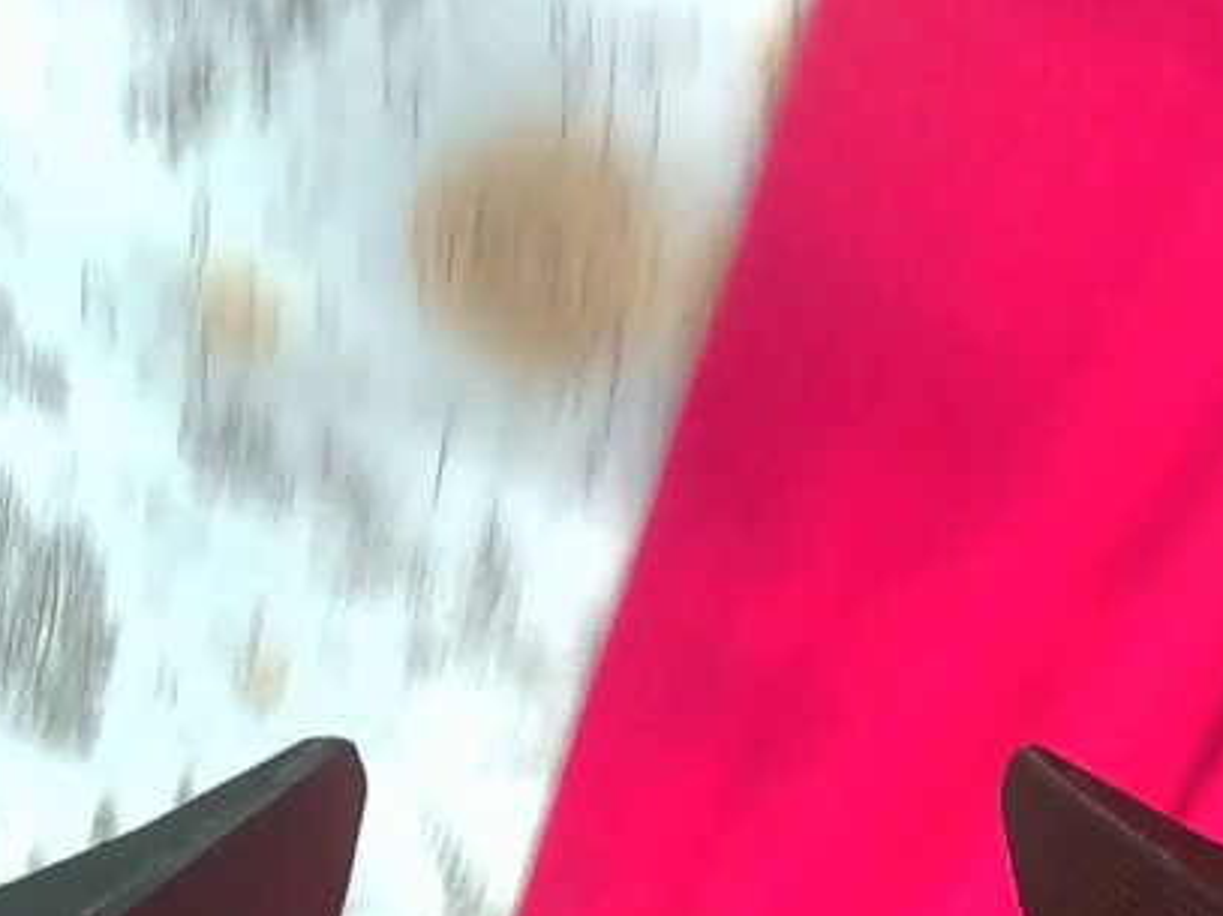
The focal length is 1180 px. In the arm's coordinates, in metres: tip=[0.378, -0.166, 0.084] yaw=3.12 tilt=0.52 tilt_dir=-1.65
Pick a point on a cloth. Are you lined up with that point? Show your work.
Cloth: pixel (1176, 409)
Where the gripper would land: (664, 598)
Gap right in the image ≈ 0.086 m
Gap up in the image ≈ 0.035 m
Image right, in the arm's axes = (cos(yaw), sin(yaw)) = (cos(3.12), sin(3.12)) = (-1.000, 0.022)
Image up, in the arm's axes = (-sin(yaw), cos(yaw)) = (-0.022, -1.000)
Move = gap right · image right + gap up · image up = 0.086 · (-1.000, 0.022) + 0.035 · (-0.022, -1.000) = (-0.087, -0.033) m
Goal = tip + move = (0.378, -0.166) + (-0.087, -0.033) = (0.291, -0.199) m
Distance to move = √((-0.087)² + (-0.033)²) = 0.093 m
Lined up (within 0.02 m)? 0.093 ≥ 0.02, so no
